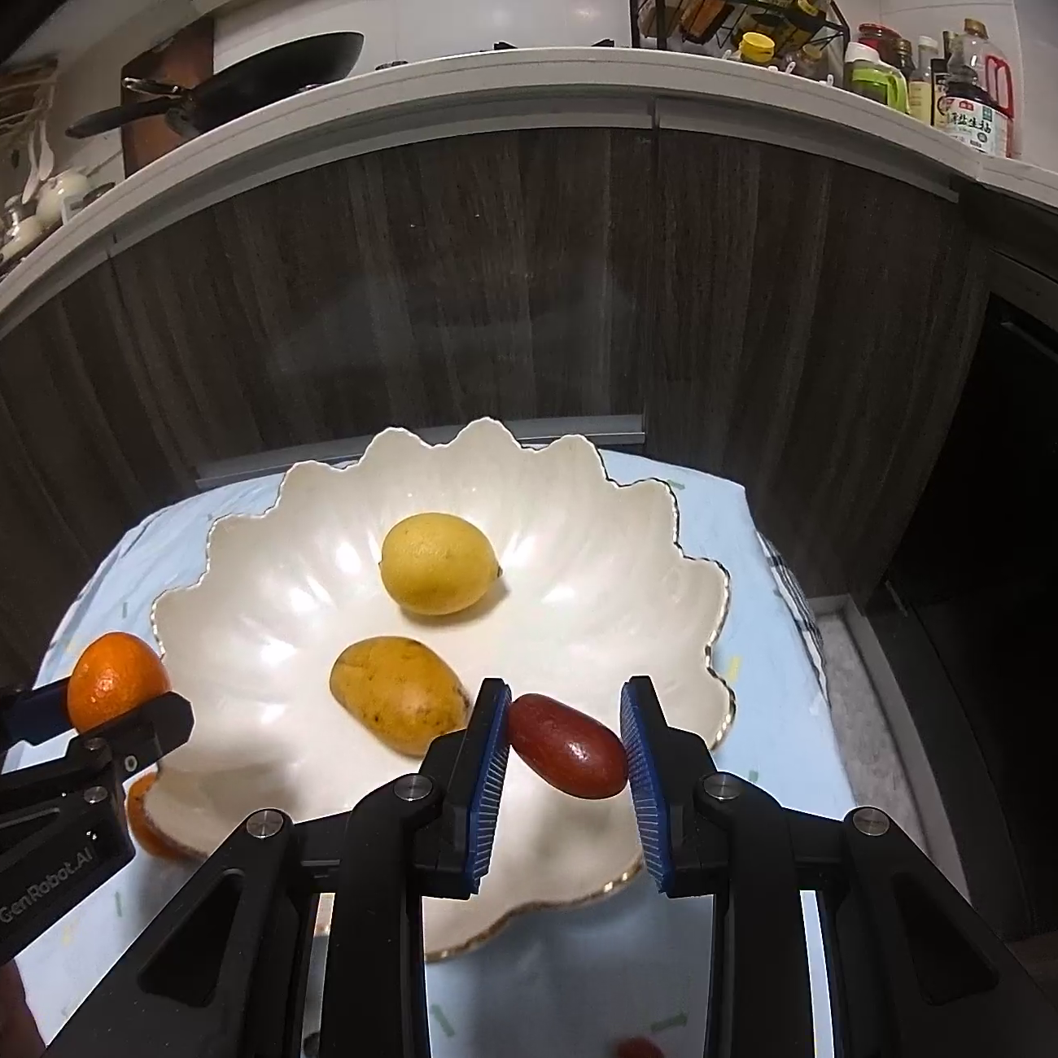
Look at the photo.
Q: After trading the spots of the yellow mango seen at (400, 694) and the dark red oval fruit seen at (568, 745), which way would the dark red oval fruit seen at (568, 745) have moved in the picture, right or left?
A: Left.
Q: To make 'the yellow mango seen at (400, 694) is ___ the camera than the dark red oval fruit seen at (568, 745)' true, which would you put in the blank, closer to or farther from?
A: Farther from.
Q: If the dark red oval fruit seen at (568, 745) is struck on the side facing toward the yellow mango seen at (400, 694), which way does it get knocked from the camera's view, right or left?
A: Right.
